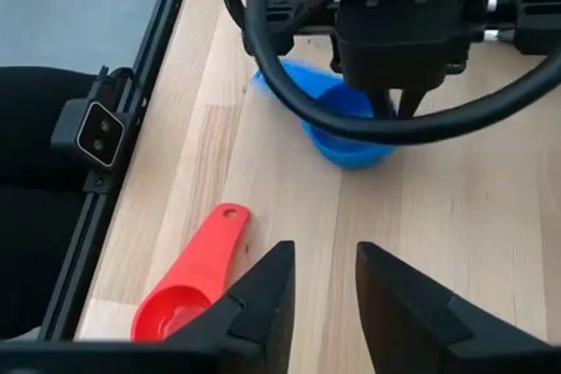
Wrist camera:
**The red cup at (188, 283) is the target. How far do I shift sideways and vertically to align? No need to be exact.**
left: 8 cm and down: 10 cm

**sideways offset the blue cup at (351, 154) vs gripper
No need to be exact.**
right: 3 cm

**Quick check: fingertips to the blue cup at (351, 154), along the approach axis, how far? No need to be exact.**
18 cm

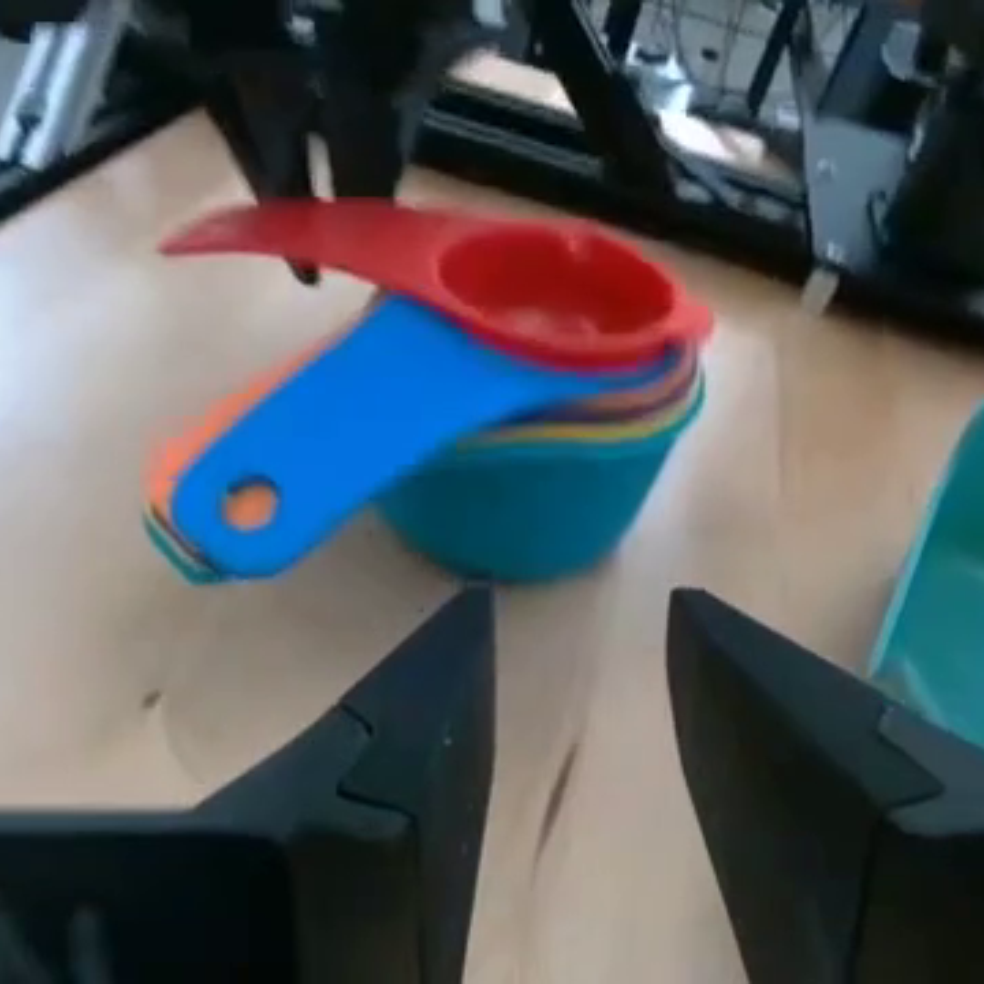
**The cups at (507, 411) is the target. How far do I shift sideways and vertically to align? No need to be exact.**
left: 1 cm and up: 1 cm

**Quick check: fingertips to the cups at (507, 411), along the approach axis, how far? No need to be exact.**
8 cm

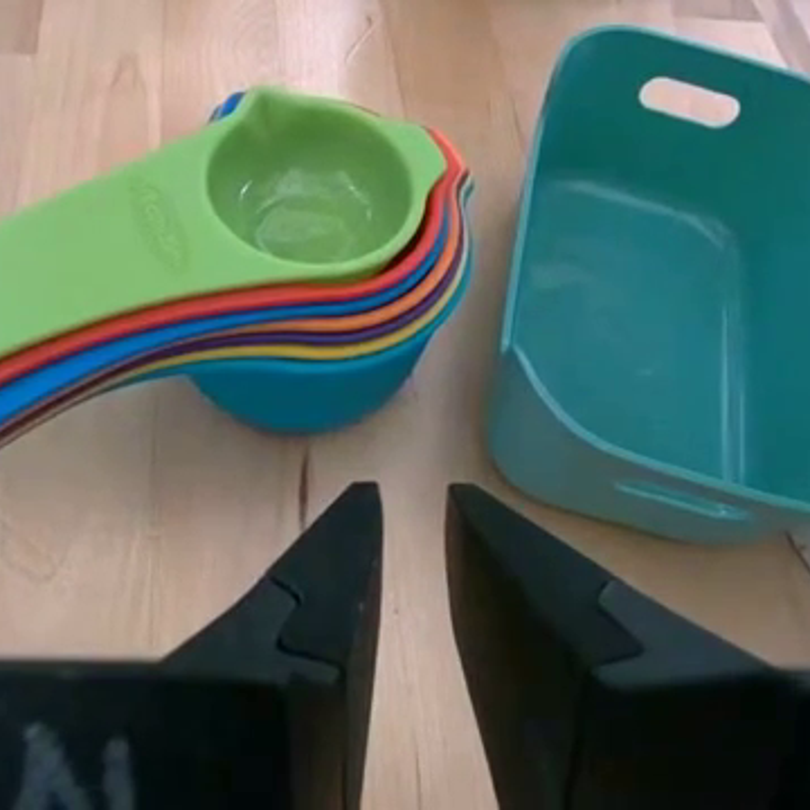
**The empty teal basket at (707, 293) is the target. How far do I shift sideways and vertically to align? No need to be exact.**
right: 12 cm and up: 0 cm

**Quick check: fingertips to the empty teal basket at (707, 293), along the approach axis, how far? No need to be exact.**
16 cm

